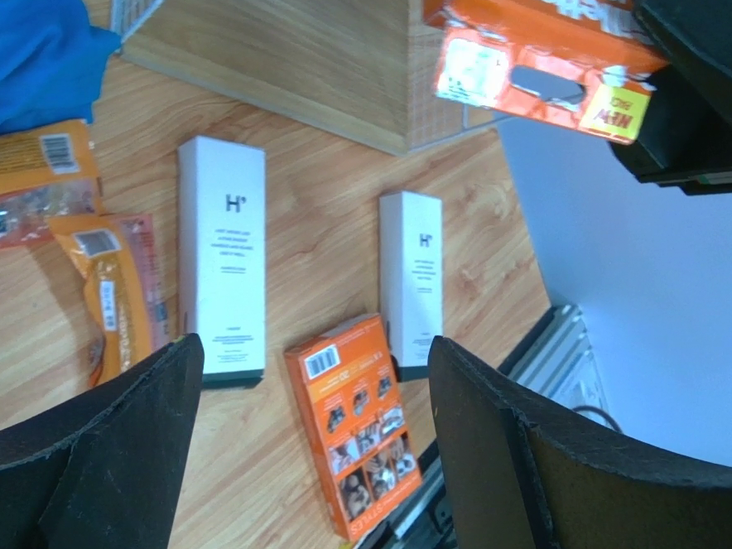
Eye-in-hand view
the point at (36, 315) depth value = 12.4 in
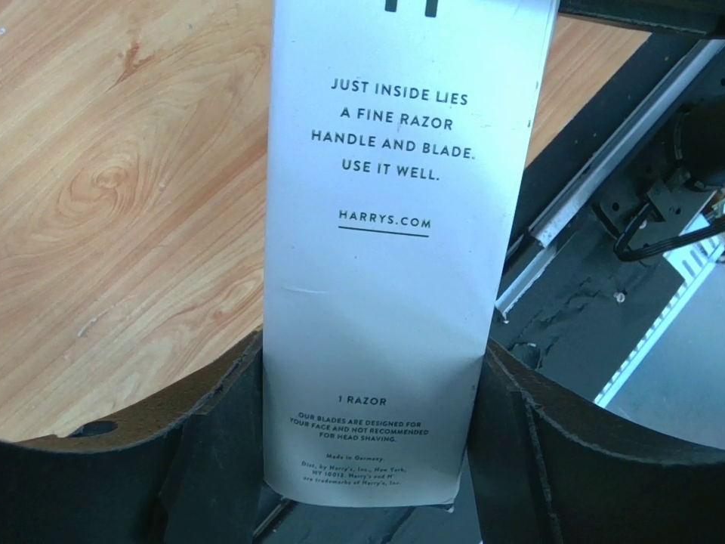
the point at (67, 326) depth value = 10.2 in
